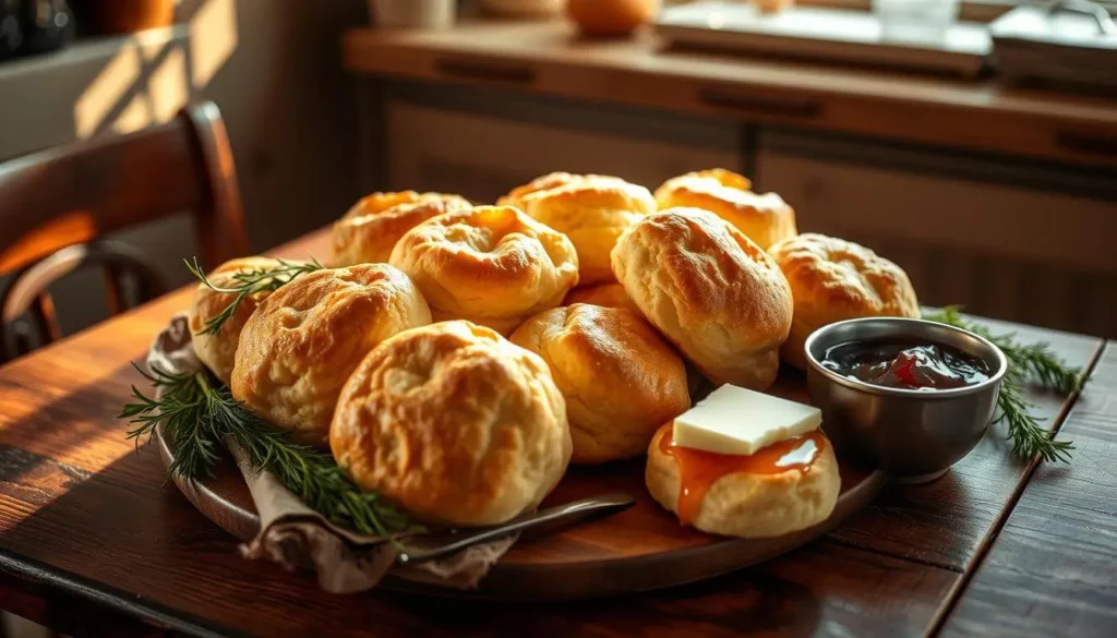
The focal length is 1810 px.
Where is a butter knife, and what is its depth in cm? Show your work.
Pixel: (517, 525)
Opposite edges: (397, 557), (634, 500)
Span in pixels = √((634 − 397)² + (557 − 500)²) = 244 px
Real span ≈ 8.7 cm
Depth = focal length × real span ÷ span in pixels = 1810 × 8.7 ÷ 244 = 64.5 cm
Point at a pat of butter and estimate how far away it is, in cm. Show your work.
Pixel: (742, 421)
Opposite edges: (673, 426), (821, 414)
Span in pixels = √((821 − 673)² + (426 − 414)²) = 148 px
Real span ≈ 5.5 cm
Depth = focal length × real span ÷ span in pixels = 1810 × 5.5 ÷ 148 = 67.3 cm
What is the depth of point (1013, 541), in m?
0.679
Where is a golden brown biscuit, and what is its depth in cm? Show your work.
Pixel: (453, 425)
Opposite edges: (338, 406), (568, 446)
Span in pixels = √((568 − 338)² + (446 − 406)²) = 233 px
Real span ≈ 8.3 cm
Depth = focal length × real span ÷ span in pixels = 1810 × 8.3 ÷ 233 = 64.5 cm
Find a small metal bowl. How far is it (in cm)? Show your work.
Pixel: (897, 411)
Opposite edges: (807, 380), (991, 420)
Span in pixels = √((991 − 807)² + (420 − 380)²) = 188 px
Real span ≈ 7.2 cm
Depth = focal length × real span ÷ span in pixels = 1810 × 7.2 ÷ 188 = 69.3 cm
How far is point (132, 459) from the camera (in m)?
0.741
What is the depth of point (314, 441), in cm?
69.2
